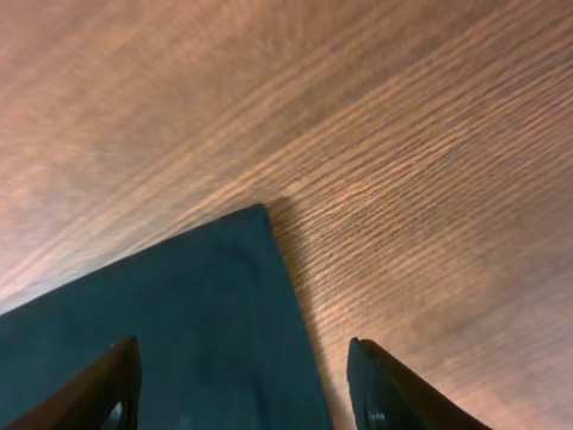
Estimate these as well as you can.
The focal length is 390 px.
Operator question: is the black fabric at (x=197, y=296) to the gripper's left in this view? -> Yep.
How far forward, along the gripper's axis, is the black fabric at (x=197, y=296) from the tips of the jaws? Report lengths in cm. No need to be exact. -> 6 cm.
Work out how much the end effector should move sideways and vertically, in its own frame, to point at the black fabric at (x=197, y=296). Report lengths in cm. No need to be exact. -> Left 2 cm, down 3 cm.
